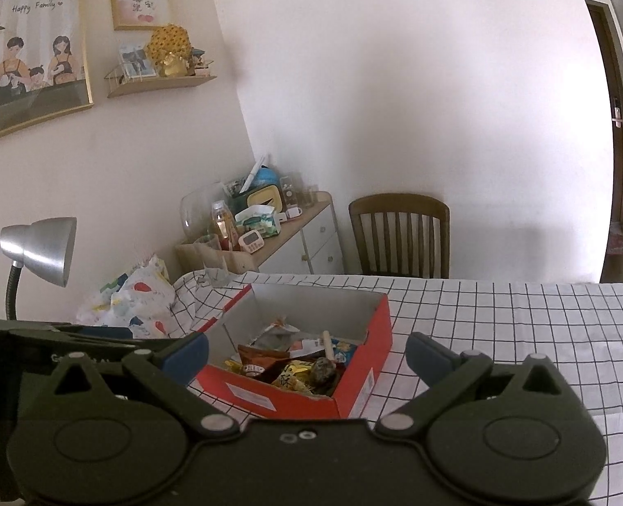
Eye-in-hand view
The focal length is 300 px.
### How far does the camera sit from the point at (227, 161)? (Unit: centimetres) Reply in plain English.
I'd say 123.3 centimetres.

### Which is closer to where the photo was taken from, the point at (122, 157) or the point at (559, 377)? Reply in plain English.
The point at (559, 377), I think.

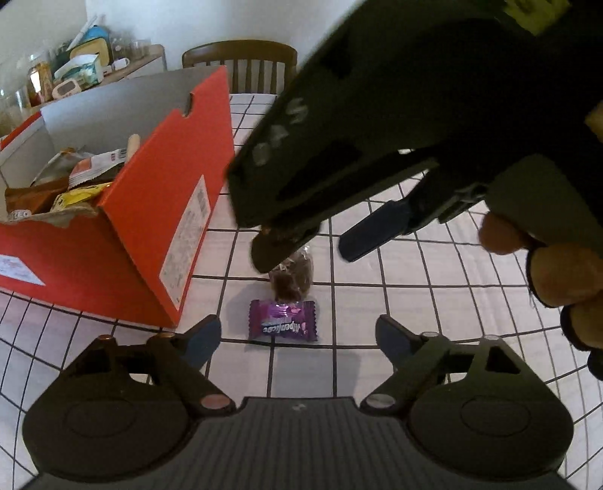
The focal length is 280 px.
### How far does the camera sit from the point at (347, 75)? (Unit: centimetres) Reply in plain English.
I'd say 5.6 centimetres.

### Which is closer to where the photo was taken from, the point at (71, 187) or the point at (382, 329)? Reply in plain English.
The point at (382, 329), I think.

